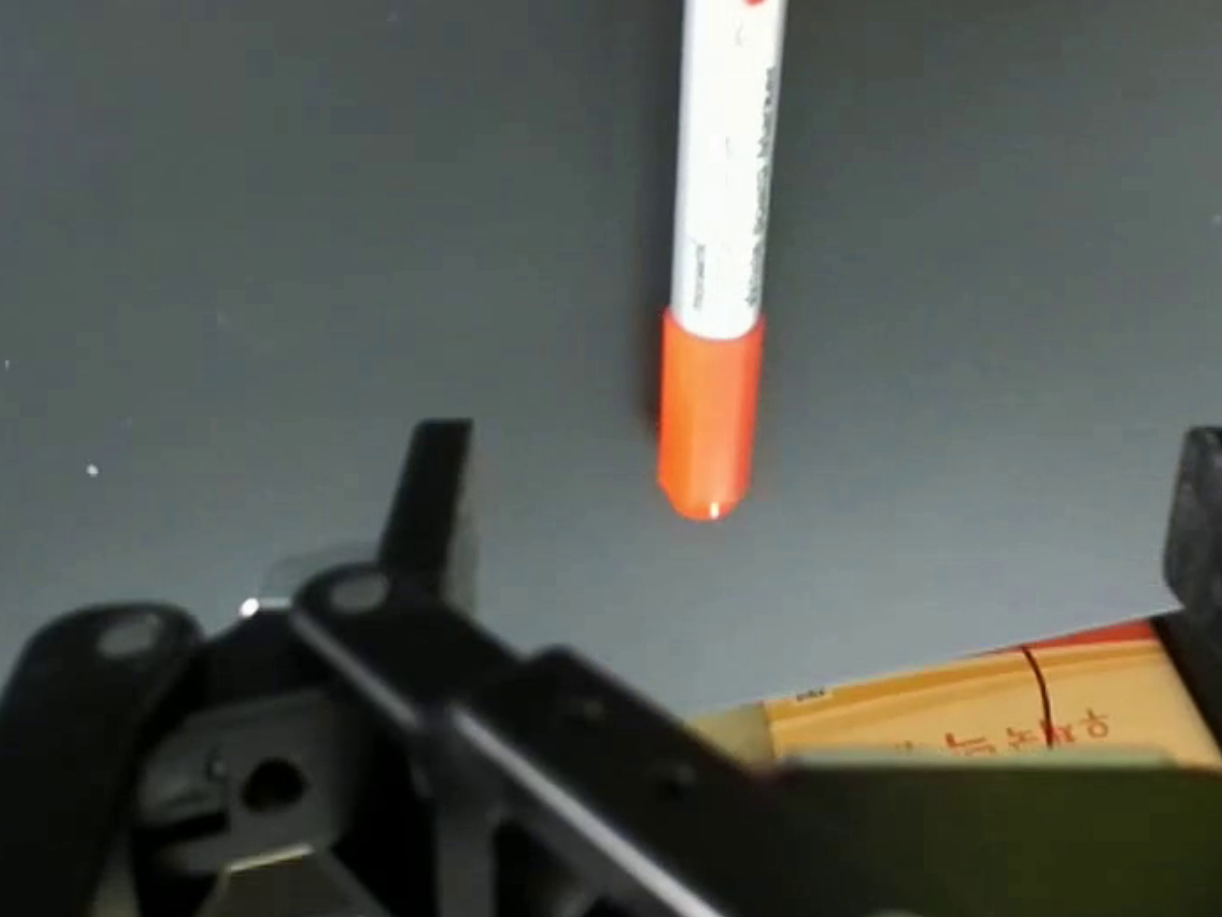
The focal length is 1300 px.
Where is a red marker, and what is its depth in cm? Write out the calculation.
Pixel: (731, 126)
Edge pixels: (676, 165), (771, 171)
Size in the image = √((771 - 676)² + (171 - 165)²) = 95 px
Physical size ≈ 1.7 cm
Depth = focal length · physical size / size in the image = 1300 · 1.7 / 95 = 23.3 cm
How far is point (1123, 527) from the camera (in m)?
0.315
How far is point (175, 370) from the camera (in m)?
0.262
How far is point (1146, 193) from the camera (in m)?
0.257
